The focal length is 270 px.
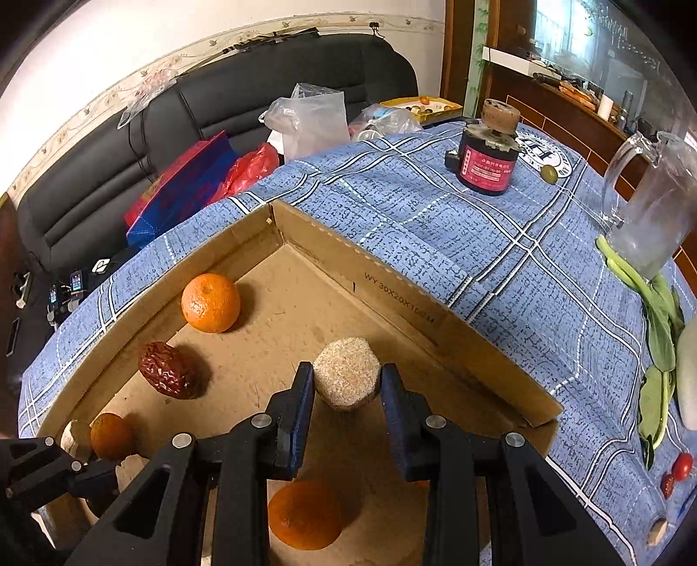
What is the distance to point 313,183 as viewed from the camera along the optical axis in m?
0.212

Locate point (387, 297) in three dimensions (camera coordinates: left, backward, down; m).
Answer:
(-0.022, -0.134, -0.002)

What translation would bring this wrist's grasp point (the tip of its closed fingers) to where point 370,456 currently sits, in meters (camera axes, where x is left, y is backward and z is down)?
(-0.012, 0.016, 0.039)

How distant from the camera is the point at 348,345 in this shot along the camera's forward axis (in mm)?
117

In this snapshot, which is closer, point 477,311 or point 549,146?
point 477,311

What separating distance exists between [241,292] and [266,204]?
60 mm

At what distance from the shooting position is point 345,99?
0.780 meters

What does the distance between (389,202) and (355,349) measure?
136mm

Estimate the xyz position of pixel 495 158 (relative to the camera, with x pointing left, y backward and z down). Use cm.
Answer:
(-13.1, -18.1, -12.3)

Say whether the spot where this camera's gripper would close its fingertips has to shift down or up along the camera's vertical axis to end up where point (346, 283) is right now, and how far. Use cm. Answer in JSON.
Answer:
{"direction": "up", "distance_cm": 4.6}

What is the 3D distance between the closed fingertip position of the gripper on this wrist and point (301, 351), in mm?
30

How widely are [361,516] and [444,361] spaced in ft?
0.298

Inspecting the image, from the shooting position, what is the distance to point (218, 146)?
0.494 meters

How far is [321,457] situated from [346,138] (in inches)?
25.87

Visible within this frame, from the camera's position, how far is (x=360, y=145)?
9.69 inches

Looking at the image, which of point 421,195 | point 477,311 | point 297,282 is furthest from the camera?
point 421,195

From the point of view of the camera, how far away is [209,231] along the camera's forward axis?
0.195 meters

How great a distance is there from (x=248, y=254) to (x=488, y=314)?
0.513 ft

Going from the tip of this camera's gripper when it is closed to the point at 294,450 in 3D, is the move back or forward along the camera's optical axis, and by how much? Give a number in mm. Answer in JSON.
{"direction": "back", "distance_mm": 59}

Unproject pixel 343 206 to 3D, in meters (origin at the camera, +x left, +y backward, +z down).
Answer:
(0.001, -0.192, -0.070)

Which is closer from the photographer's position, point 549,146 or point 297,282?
point 297,282

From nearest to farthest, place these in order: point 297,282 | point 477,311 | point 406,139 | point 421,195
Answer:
point 477,311
point 297,282
point 421,195
point 406,139

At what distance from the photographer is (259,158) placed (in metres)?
0.522

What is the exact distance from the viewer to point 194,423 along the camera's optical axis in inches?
4.82

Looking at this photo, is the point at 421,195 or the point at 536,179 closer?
the point at 421,195

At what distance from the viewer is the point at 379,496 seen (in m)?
0.102

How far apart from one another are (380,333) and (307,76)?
3.211ft
